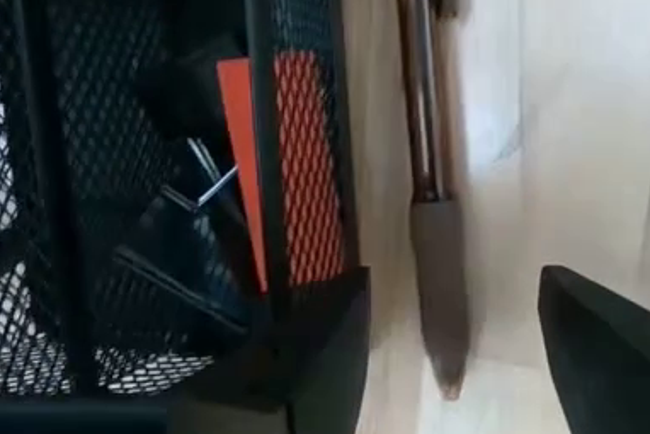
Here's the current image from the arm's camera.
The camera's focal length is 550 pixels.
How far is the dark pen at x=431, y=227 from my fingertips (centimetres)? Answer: 1.7
